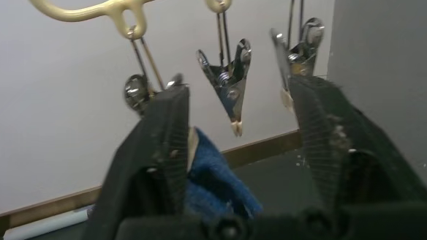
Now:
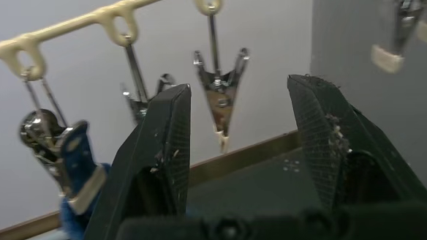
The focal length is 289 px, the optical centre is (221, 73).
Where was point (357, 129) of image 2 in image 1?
on the gripper
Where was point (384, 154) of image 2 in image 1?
on the gripper
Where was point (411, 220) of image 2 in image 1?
on the gripper
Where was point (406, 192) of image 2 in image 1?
on the gripper
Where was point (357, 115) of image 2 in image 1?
on the gripper
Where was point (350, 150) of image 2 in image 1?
on the gripper
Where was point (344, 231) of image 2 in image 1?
on the gripper
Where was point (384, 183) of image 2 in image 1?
on the gripper
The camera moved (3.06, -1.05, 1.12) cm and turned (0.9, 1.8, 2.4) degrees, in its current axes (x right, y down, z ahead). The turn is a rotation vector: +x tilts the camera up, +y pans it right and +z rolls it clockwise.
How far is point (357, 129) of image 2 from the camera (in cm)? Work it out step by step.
Same point in image 1: it moves with the camera, so can't triangulate
Depth by eye ≈ 7.0 cm
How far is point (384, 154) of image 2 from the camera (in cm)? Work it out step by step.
Same point in image 1: it moves with the camera, so can't triangulate
Depth by eye ≈ 6.5 cm
